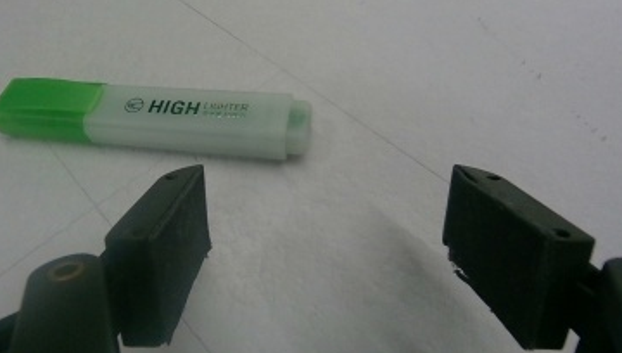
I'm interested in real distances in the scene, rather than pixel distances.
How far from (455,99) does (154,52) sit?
0.138 metres

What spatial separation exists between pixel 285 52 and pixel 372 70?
41mm

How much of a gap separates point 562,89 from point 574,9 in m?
0.060

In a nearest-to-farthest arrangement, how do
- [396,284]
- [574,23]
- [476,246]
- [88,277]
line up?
[88,277] → [476,246] → [396,284] → [574,23]

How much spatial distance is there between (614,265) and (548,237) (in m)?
0.012

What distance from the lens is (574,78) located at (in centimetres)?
16.7

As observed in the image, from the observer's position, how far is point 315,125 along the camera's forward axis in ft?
0.496

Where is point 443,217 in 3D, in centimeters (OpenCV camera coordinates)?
(4.5, 1.4, 13.2)

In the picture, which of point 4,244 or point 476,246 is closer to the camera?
point 476,246

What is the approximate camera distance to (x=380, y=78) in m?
0.165

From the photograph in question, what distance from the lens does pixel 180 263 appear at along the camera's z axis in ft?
0.257

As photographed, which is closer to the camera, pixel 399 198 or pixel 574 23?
pixel 399 198

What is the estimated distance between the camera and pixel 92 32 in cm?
18.1

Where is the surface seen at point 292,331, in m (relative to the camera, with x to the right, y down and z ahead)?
(-0.005, 0.046, 0.111)

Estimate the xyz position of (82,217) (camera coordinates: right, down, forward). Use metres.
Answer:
(-0.081, 0.014, 0.129)

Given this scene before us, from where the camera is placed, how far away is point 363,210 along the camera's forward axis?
0.132 metres

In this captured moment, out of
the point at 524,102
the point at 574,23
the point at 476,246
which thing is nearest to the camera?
the point at 476,246

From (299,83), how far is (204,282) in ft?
0.299

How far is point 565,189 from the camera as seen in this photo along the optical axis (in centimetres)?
13.8

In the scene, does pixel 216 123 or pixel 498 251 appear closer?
pixel 498 251

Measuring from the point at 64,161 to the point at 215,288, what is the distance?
0.265 feet

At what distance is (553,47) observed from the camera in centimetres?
17.8

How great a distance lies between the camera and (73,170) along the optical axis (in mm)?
139
